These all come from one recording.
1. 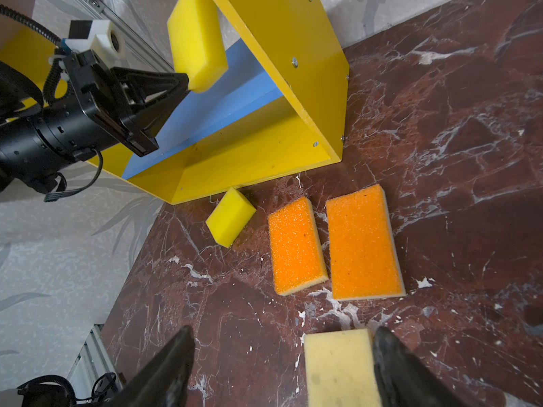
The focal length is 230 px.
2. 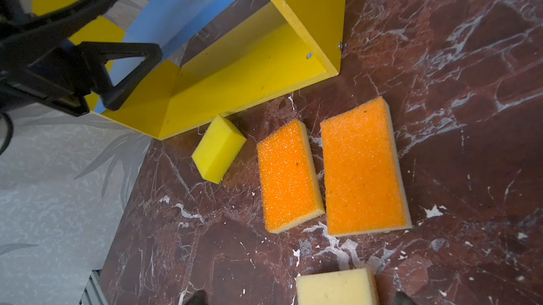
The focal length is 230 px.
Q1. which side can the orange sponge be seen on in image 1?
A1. right

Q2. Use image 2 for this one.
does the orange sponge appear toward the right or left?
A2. right

